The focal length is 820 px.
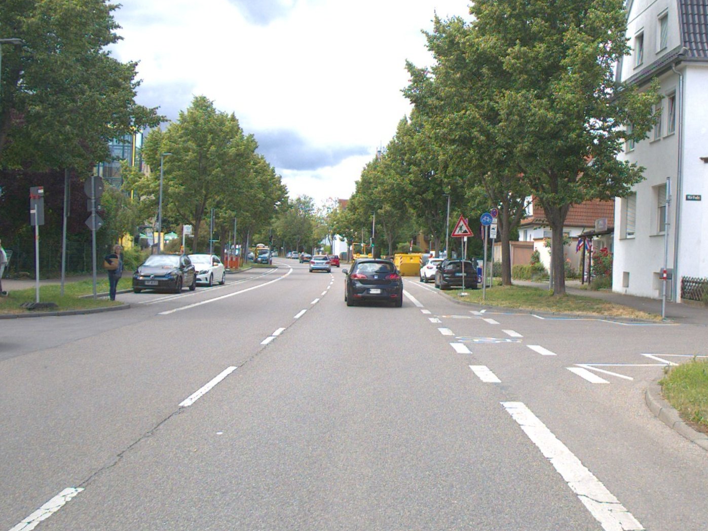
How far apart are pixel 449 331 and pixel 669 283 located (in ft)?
27.6

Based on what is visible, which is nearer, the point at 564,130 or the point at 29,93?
the point at 29,93

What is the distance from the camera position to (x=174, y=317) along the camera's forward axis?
65.8 feet

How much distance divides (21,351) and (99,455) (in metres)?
7.43

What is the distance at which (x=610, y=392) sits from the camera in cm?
941

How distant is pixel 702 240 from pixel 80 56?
19.6 metres

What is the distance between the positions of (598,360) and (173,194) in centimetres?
3702

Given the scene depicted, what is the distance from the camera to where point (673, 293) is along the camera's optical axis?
26690 mm

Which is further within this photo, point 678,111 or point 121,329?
point 678,111

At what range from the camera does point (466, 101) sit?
86.3 feet

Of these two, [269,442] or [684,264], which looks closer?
[269,442]

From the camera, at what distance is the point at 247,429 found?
7.37m

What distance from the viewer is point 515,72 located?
2467 centimetres

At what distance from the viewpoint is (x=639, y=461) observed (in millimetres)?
6190

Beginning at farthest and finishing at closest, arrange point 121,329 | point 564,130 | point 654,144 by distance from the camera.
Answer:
point 654,144 > point 564,130 > point 121,329

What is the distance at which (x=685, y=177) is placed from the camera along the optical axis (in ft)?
85.5

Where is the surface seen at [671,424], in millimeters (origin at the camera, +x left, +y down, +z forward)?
(-2995, 1436, 7577)

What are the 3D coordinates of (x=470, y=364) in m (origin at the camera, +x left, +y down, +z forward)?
(-1.68, 1.37, 11.81)

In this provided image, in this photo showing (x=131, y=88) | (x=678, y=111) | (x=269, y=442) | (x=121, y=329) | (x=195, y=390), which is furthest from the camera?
(x=678, y=111)

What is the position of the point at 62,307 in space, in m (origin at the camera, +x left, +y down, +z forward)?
(7.19, 0.98, 20.72)

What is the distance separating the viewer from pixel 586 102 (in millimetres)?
24560

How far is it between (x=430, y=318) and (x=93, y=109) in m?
9.73

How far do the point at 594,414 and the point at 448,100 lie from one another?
2134 centimetres
